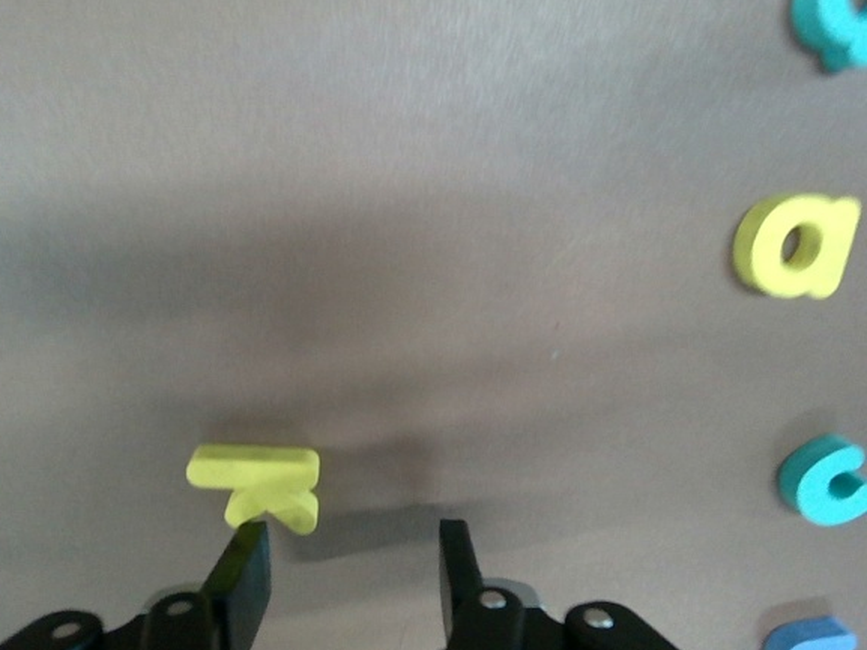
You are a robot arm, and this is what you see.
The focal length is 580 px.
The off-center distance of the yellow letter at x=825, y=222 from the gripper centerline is 0.115 m to the right.
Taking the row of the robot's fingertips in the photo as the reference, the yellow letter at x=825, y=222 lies above it.
